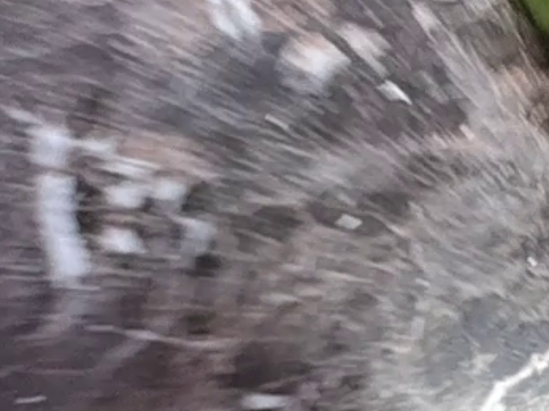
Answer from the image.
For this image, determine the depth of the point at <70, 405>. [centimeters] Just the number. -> 11.4
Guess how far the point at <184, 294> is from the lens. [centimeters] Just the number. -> 12.1
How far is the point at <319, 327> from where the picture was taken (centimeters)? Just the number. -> 12.2
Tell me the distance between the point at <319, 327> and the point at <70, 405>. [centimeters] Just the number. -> 6.1
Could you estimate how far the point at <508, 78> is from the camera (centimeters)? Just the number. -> 13.8
